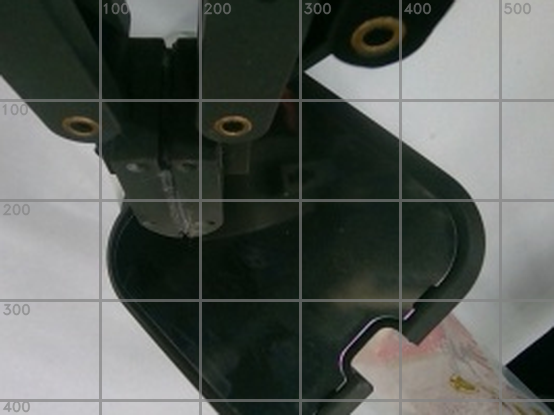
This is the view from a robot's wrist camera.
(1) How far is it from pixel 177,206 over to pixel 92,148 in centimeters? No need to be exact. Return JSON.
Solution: {"result_cm": 12}
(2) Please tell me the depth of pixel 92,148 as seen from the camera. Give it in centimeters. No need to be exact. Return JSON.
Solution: {"result_cm": 19}
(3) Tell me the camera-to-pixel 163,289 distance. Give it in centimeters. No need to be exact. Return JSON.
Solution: {"result_cm": 13}
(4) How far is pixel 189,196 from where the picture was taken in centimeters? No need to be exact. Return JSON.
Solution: {"result_cm": 9}
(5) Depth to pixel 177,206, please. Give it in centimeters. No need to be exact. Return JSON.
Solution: {"result_cm": 10}
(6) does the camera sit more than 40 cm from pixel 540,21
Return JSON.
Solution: {"result": false}
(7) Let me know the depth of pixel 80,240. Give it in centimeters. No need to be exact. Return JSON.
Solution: {"result_cm": 21}
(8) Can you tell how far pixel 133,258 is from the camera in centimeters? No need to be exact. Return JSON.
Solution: {"result_cm": 14}
